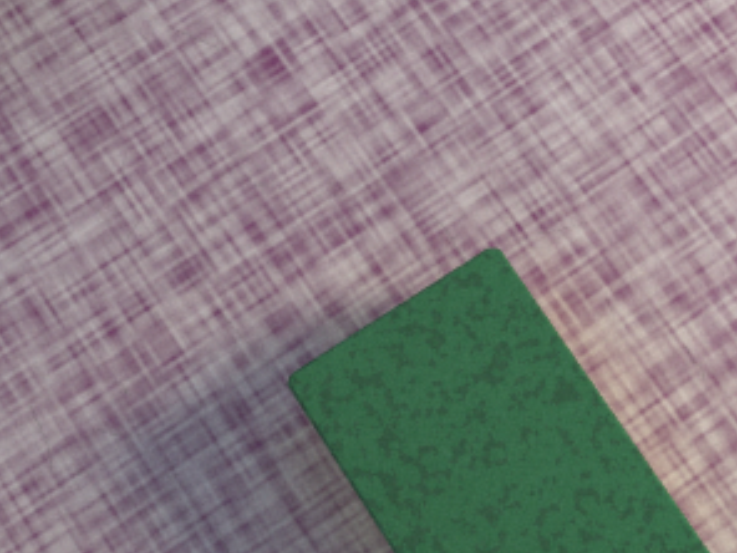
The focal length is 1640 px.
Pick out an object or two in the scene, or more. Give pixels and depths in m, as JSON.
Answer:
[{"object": "sponge", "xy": [499, 479], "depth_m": 0.420}]

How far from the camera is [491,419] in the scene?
0.424 m

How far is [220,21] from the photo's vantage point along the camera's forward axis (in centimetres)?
50.3

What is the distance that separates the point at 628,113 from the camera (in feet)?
1.588

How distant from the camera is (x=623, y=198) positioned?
0.477 metres

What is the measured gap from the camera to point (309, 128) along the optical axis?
491 mm

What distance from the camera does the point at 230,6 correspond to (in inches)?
19.85
